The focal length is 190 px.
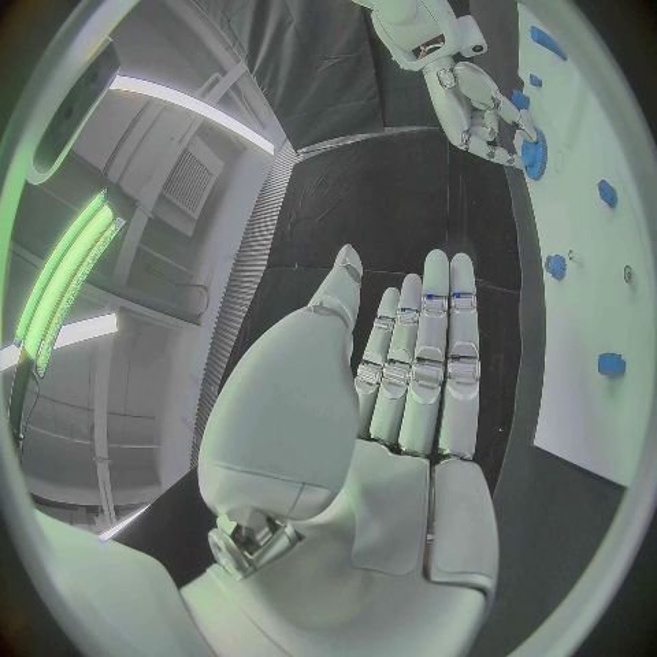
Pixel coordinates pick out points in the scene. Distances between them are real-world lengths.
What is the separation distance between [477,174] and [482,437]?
0.907 meters

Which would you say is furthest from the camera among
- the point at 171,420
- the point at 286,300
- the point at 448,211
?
the point at 171,420

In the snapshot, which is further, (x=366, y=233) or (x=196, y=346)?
(x=196, y=346)

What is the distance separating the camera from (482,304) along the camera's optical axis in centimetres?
53.5

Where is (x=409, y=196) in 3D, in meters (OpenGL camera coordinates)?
(0.374, 0.515, -0.744)

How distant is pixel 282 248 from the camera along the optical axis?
3.588 ft

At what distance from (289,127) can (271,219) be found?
582 millimetres

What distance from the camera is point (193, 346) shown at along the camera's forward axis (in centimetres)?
148.3

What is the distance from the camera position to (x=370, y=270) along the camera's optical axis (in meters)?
0.778

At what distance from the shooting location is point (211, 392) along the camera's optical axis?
1214 millimetres

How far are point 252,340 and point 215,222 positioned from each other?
145.7cm

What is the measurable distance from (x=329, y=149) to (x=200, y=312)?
1.601 m

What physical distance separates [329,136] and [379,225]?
80.7 centimetres

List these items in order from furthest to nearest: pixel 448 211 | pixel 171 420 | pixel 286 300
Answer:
pixel 171 420 > pixel 286 300 > pixel 448 211

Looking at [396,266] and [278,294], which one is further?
[278,294]

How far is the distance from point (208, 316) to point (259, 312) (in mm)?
739

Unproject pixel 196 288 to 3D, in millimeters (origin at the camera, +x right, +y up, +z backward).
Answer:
(-1389, 355, -1584)

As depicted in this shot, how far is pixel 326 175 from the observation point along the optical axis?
104.1 cm

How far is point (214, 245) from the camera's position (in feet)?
5.323

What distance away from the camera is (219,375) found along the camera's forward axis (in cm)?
119.1

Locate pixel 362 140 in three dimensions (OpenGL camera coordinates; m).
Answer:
(0.204, 1.020, -0.972)

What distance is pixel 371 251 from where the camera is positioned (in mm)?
792

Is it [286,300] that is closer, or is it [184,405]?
[286,300]
